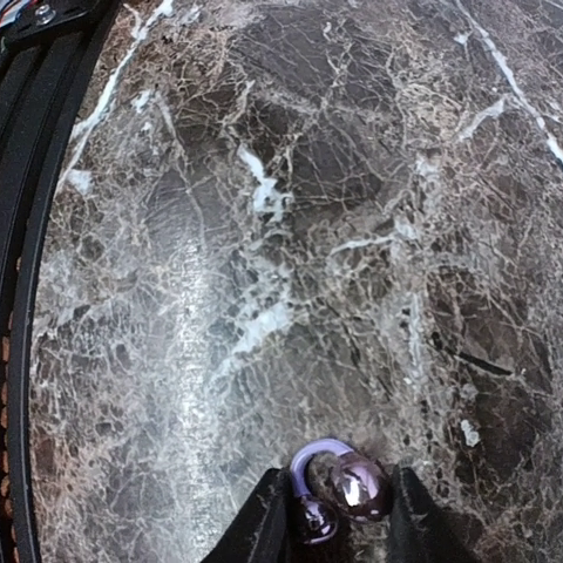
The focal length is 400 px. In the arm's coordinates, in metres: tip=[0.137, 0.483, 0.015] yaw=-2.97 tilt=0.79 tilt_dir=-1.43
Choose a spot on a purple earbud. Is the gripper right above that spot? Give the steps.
Purple earbud: pixel (360, 483)
Going straight down, the gripper lands at: (338, 486)
Offset right in the image ≈ 0.005 m
Offset up in the image ≈ 0.001 m
Image right, in the arm's axes = (cos(yaw), sin(yaw)) = (cos(-2.97), sin(-2.97)) = (-0.985, -0.171)
Image up, in the arm's axes = (-sin(yaw), cos(yaw)) = (0.171, -0.985)
Move = offset right · image right + offset up · image up = 0.005 · (-0.985, -0.171) + 0.001 · (0.171, -0.985) = (-0.005, -0.002) m
Target = tip + move = (0.137, 0.483) + (-0.005, -0.002) = (0.132, 0.481) m
Distance to move = √((-0.005)² + (-0.002)²) = 0.005 m
Lined up (within 0.02 m)? 0.005 < 0.02, so yes
